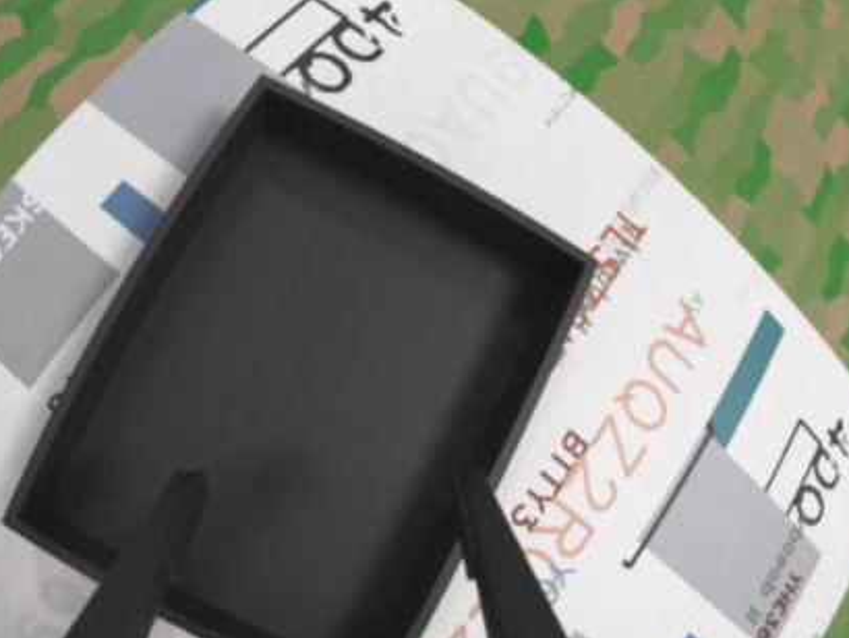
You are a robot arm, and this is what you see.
- Sideways and up-down adjustment to point the claw at the spot at pixel (278, 148)?
(A) 1.8 centimeters left, 6.0 centimeters up
(B) 1.8 centimeters left, 6.0 centimeters down
- A
- How far left/right, up/down and in/out from the fingertips is the spot at pixel (119, 17)?
(A) 7.4 centimeters right, 10.9 centimeters up, 10.4 centimeters forward
(B) 7.4 centimeters right, 10.9 centimeters down, 10.4 centimeters forward
(C) 7.4 centimeters left, 10.9 centimeters down, 10.4 centimeters forward
(D) 7.4 centimeters left, 10.9 centimeters up, 10.4 centimeters forward
- D
- L/R offset to the tray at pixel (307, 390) from the tips?
- 0.8 centimeters left.
- By how much should the gripper move forward to bring its tips level with the tray?
(A) 3.5 centimeters
(B) 7.2 centimeters
(C) 2.4 centimeters
(D) 5.0 centimeters
- D
- What is the forward (approach-axis) distance from the jaw tips to the spot at pixel (278, 148)?
(A) 17.2 centimeters
(B) 8.2 centimeters
- B
